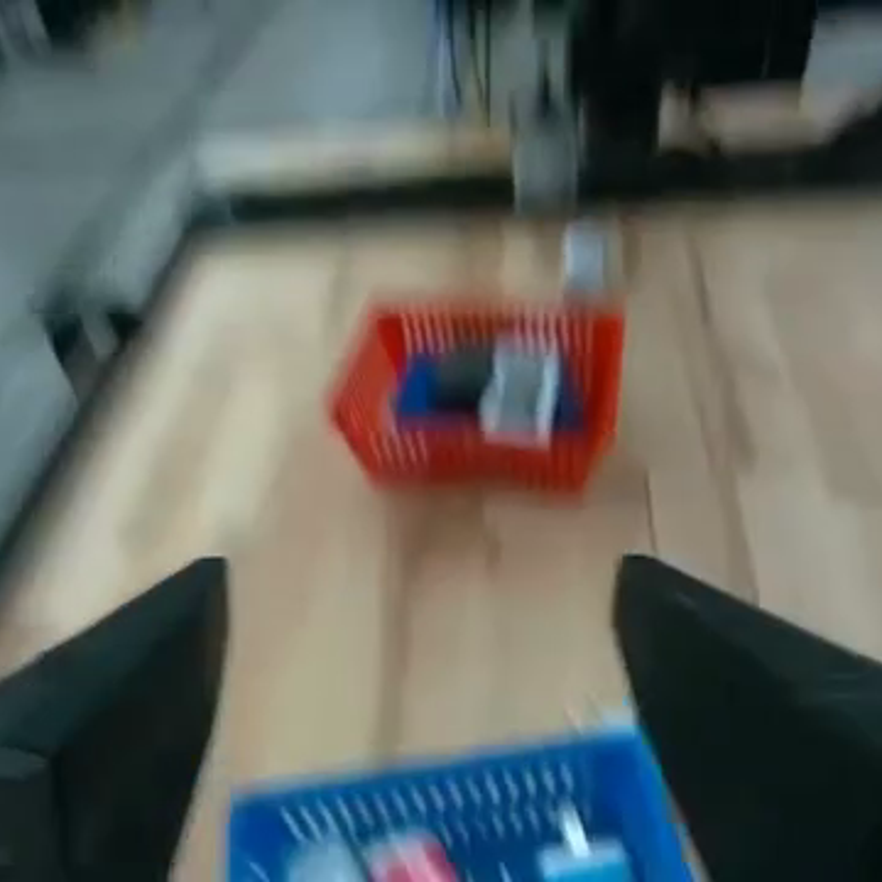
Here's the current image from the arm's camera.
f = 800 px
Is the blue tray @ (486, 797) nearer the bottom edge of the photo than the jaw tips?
Yes.
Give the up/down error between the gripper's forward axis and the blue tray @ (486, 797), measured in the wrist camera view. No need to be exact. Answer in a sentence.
Jog 7 inches down.
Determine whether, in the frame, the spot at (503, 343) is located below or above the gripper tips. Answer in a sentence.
In the frame, the spot at (503, 343) is above the gripper tips.
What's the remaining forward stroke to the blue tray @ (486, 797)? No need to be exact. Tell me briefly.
Still 5 inches.
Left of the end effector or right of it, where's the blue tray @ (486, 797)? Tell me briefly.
Right, judging by the image.
